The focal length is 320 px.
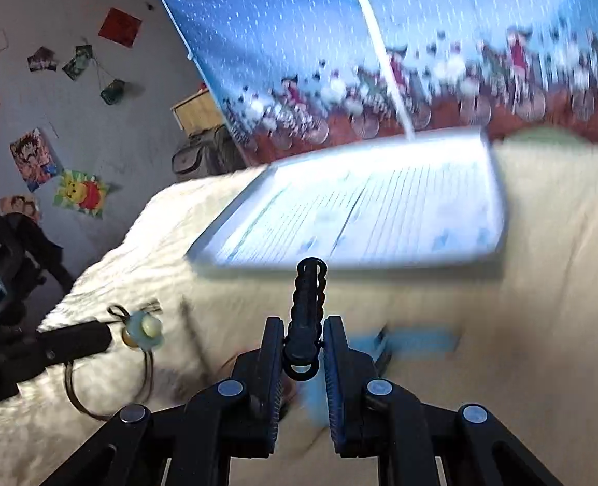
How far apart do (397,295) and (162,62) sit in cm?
284.6

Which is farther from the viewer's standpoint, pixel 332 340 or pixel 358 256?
pixel 358 256

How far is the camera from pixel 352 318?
249 mm

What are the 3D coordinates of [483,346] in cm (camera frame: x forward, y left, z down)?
(18.2, -12.5, 7.0)

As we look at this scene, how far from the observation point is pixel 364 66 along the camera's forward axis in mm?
835

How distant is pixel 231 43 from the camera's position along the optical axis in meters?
1.008

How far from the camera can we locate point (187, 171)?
4.743 feet

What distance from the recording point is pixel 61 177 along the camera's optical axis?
1682mm

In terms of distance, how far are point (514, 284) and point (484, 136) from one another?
222 mm

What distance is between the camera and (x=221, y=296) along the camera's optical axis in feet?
1.099

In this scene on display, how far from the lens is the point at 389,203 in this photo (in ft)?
1.164

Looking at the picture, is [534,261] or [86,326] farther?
[534,261]

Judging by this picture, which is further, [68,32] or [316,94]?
[68,32]

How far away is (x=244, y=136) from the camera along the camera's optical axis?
4.345 feet

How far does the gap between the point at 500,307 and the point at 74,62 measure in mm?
2679

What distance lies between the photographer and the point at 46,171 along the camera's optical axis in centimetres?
158.3

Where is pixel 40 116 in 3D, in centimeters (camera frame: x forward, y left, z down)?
(149.0, 173.9, -86.1)

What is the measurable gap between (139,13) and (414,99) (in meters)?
2.602

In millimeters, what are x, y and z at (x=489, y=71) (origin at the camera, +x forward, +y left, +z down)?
(657, -517, -467)

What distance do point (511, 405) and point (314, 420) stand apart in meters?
0.128

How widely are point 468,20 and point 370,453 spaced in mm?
934

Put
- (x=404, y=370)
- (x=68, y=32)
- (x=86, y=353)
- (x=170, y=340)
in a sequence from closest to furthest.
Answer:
(x=86, y=353)
(x=404, y=370)
(x=170, y=340)
(x=68, y=32)

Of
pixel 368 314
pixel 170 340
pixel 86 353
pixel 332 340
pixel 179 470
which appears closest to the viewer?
pixel 179 470
